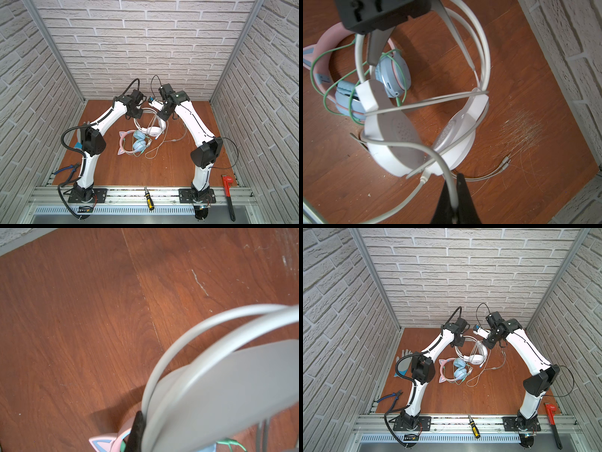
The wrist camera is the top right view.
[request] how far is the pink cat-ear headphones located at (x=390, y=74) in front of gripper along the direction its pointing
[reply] ~17.6 centimeters.
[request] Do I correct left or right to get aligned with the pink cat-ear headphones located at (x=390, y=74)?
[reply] Left.
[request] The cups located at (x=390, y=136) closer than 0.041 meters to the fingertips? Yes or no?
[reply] No.
